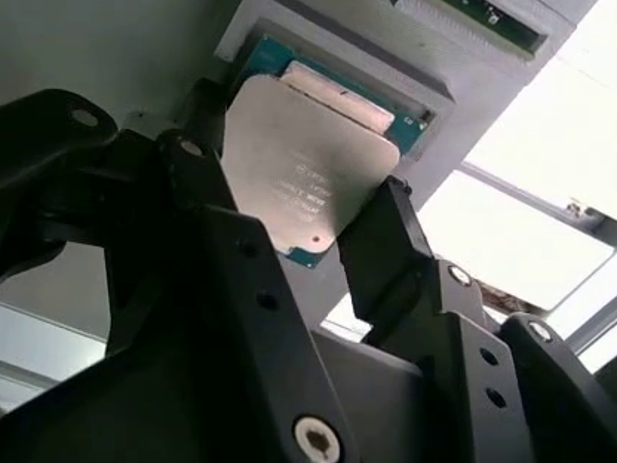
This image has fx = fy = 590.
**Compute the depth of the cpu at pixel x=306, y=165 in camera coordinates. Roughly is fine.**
It's roughly 15 cm from the lens.

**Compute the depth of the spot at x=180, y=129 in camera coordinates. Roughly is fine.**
It's roughly 12 cm from the lens.

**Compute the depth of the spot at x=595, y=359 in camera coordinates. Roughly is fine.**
It's roughly 23 cm from the lens.

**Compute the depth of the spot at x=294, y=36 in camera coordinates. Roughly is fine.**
It's roughly 13 cm from the lens.

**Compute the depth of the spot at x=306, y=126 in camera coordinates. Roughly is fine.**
It's roughly 14 cm from the lens.

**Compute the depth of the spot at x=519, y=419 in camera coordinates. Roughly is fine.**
It's roughly 9 cm from the lens.

